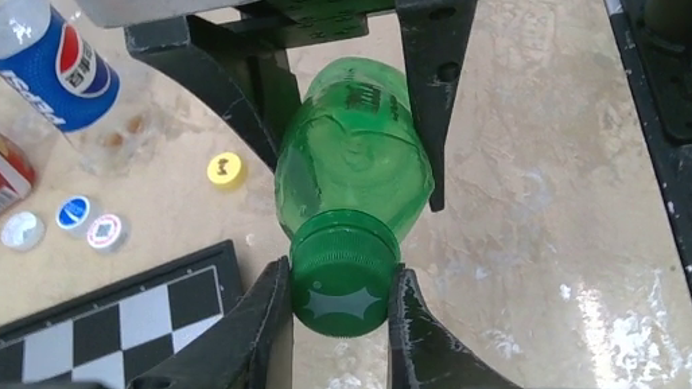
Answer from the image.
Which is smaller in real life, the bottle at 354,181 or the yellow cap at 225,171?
yellow cap
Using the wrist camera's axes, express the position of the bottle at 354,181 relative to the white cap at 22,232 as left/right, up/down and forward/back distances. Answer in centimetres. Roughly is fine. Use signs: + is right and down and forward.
[+28, -4, -25]
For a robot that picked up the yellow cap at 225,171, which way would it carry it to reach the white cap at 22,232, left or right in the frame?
left
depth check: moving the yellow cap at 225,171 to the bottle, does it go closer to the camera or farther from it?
closer
